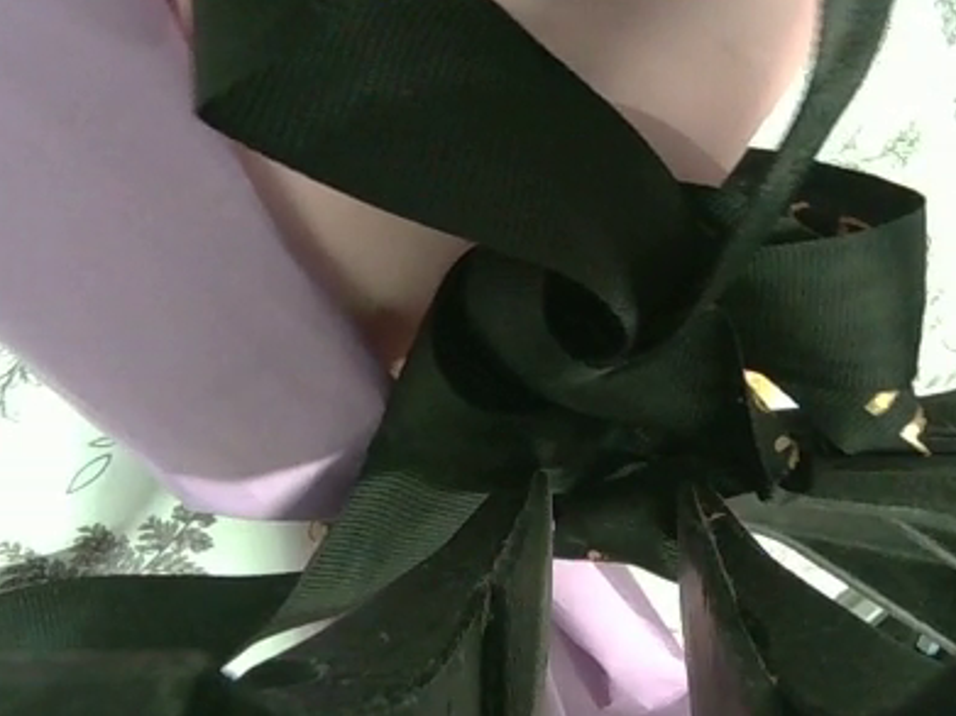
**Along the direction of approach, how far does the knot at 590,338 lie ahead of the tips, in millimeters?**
The knot at 590,338 is 5 mm ahead.

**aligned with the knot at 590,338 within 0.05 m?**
yep

